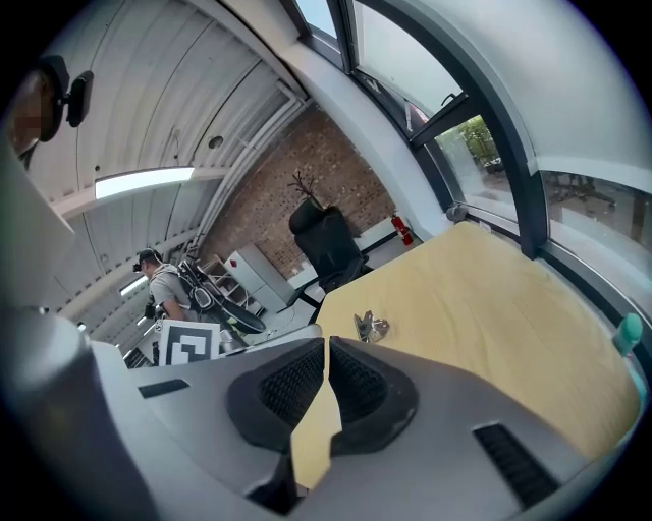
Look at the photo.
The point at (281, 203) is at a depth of 9ft.
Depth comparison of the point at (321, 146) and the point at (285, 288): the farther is the point at (285, 288).
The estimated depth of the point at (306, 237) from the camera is 4ft.
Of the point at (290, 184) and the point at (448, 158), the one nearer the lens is the point at (448, 158).
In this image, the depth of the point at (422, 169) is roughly 3ft.
